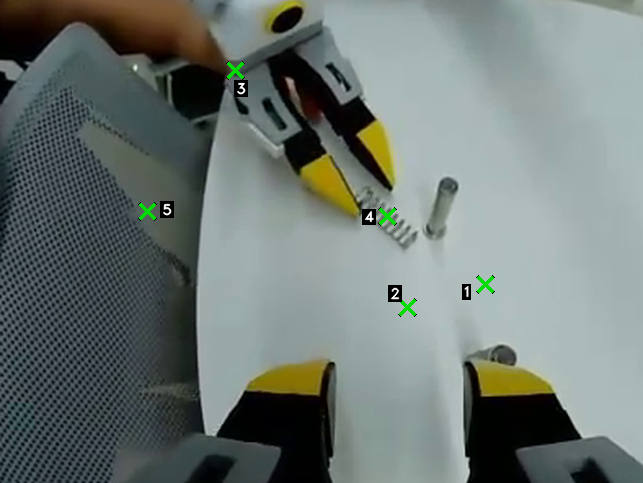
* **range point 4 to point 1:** 3.3 inches.
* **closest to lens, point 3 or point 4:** Point 3.
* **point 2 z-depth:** 8.5 inches.
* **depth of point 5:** 11.0 inches.
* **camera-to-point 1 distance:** 8.4 inches.
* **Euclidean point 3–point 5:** 5.9 inches.
